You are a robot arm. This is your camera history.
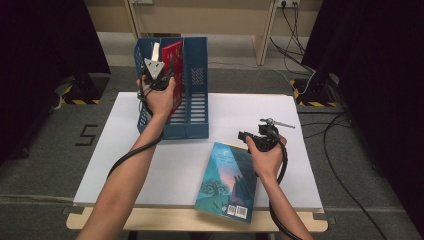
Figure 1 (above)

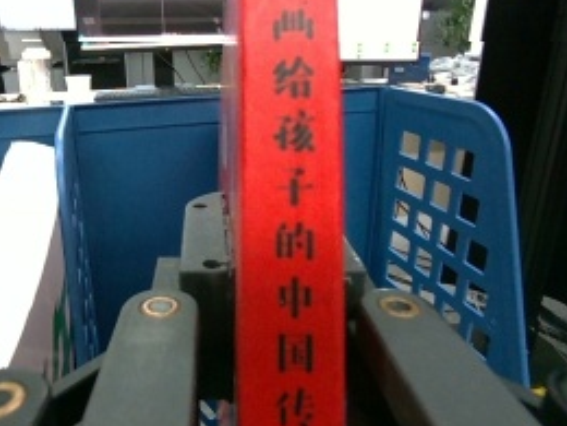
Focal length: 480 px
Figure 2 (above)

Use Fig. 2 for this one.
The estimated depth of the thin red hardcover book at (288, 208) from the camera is 5.8 centimeters.
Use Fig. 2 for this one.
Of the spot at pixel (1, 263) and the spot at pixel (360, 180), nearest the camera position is the spot at pixel (1, 263).
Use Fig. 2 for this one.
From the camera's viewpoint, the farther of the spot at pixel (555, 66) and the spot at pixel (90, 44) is the spot at pixel (90, 44).
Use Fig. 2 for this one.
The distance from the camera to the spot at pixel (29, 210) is 12.3 centimeters.
